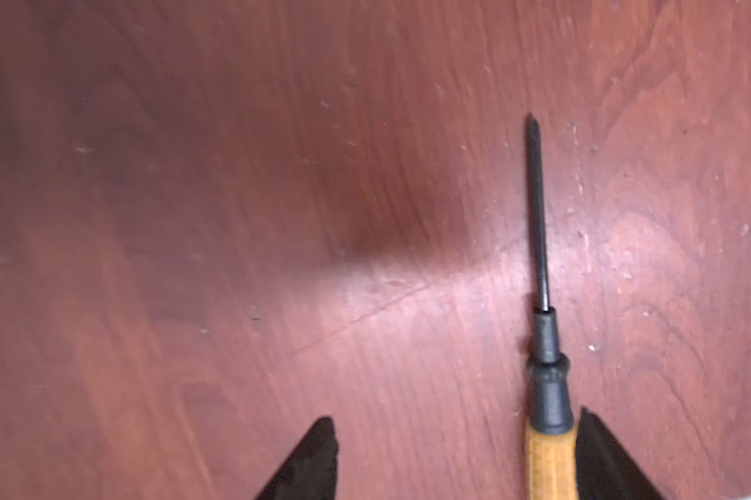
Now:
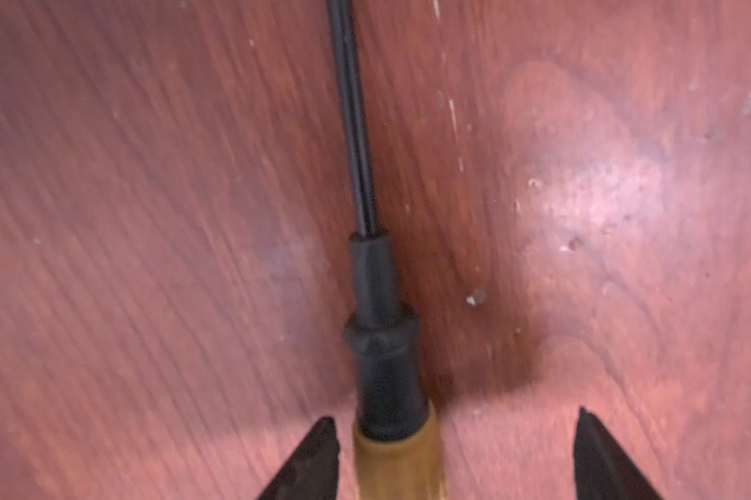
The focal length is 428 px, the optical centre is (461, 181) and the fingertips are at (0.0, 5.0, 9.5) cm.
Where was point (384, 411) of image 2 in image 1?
[552, 418]
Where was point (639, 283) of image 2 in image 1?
[689, 334]
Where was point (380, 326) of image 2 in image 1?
[552, 362]
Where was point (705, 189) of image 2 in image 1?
[724, 277]
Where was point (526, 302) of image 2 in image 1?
[623, 348]
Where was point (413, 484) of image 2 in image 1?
[567, 463]
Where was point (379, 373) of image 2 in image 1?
[550, 393]
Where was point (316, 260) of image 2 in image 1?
[505, 325]
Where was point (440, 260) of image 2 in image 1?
[575, 323]
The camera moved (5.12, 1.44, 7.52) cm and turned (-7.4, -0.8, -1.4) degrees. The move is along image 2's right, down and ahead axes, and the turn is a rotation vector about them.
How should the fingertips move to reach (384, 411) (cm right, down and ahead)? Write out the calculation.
In image 1: (552, 418)
Lens distortion: small
Corrected for the turn = (552, 418) rotated by (7.4, 0.8, 1.4) degrees = (548, 353)
Disparity in x = 548 − 384 = 164 px
Pixels from centre = 548 − 461 = 87 px
Depth = (focal length × move right − pixels from centre × move ahead) ÷ disparity = (428 × 5.12 − 87 × 7.52) ÷ 164 = (2191.36 − 654.24) ÷ 164 = 1537.12 ÷ 164 = 9.4 cm
Right of the camera ≈ -1.7 cm
Down from the camera ≈ 4.7 cm
From the fingertips = (right, down, depth) − fingertips = (-1.7, 4.7, 9.4) − (0.0, 5.0, 9.5) = (-1.7, -0.3, -0.1) cm
If I closed now, would that point be between the fingertips? yes
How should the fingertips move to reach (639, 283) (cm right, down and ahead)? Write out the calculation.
In image 1: (689, 334)
Lens distortion: small
Corrected for the turn = (689, 334) rotated by (7.4, 0.8, 1.4) degrees = (685, 280)
Disparity in x = 685 − 639 = 46 px
Pixels from centre = 685 − 461 = 224 px
Depth = (focal length × move right − pixels from centre × move ahead) ÷ disparity = (428 × 5.12 − 224 × 7.52) ÷ 46 = (2191.36 − 1684.48) ÷ 46 = 506.88 ÷ 46 = 11.0 cm
Right of the camera = (x − centre x) × depth ÷ focal length = (639 − 461) × 11.0 ÷ 428 = 4.6 cm
Down from the camera = (y − centre y) × depth ÷ focal length = (283 − 181) × 11.0 ÷ 428 = 2.6 cm
From the fingertips = (right, down, depth) − fingertips = (4.6, 2.6, 11.0) − (0.0, 5.0, 9.5) = (4.6, -2.4, 1.5) cm
If I closed now, would that point be between the fingertips? no
